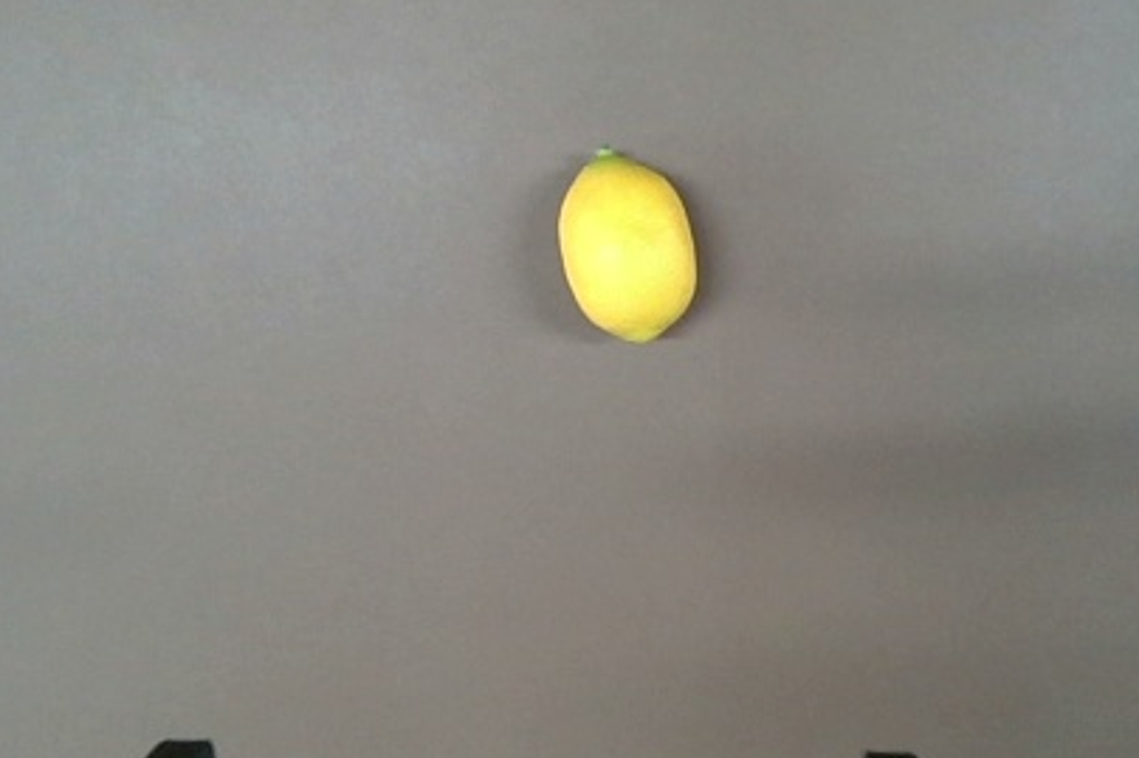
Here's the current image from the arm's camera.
[INFO] the lemon span: 8.9 cm
[INFO] the lemon est. width: 6.2 cm
